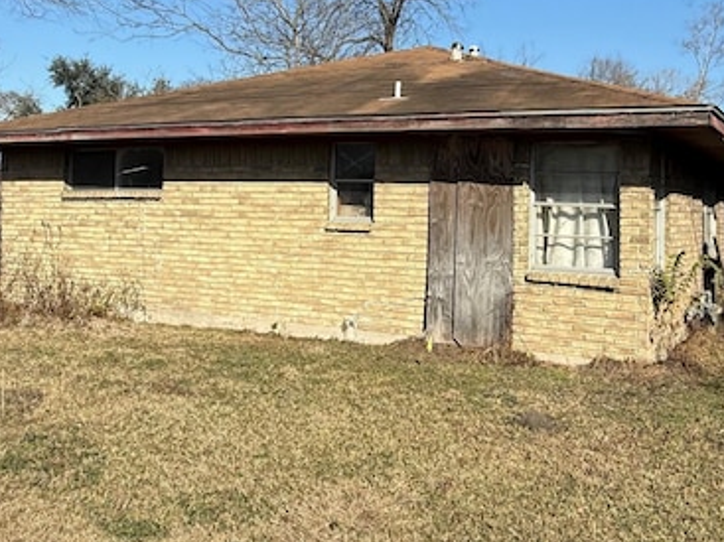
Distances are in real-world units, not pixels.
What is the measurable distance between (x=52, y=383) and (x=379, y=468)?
3.88m

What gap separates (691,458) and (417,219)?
4.62 m

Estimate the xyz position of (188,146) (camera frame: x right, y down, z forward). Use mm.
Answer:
(-2368, -1717, 11242)

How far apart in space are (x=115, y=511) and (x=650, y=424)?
13.3 feet

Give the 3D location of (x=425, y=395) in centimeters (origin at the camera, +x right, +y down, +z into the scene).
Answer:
(58, 112, 750)

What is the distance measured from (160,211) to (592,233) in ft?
19.8

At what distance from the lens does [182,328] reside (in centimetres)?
1120

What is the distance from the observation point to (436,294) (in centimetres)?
948

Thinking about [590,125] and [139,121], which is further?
[139,121]

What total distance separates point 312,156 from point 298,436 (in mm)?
4800

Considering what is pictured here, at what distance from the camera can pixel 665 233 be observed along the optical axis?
9.17m

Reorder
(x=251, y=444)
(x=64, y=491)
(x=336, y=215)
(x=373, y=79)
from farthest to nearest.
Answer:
(x=373, y=79)
(x=336, y=215)
(x=251, y=444)
(x=64, y=491)

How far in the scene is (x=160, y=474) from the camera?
17.8 feet

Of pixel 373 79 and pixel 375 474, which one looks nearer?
pixel 375 474

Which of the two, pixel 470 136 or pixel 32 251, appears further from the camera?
pixel 32 251

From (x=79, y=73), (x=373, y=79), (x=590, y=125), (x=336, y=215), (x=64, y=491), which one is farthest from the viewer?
(x=79, y=73)

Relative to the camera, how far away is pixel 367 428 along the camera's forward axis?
6432 millimetres

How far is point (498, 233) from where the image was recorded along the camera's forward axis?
9.04 m

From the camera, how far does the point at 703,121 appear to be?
7366 mm

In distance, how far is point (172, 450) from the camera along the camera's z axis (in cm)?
593

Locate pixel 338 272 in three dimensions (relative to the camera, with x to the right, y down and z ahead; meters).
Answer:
(-0.28, 0.01, 10.16)

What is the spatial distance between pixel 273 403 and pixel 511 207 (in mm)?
3498

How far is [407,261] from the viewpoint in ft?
31.6
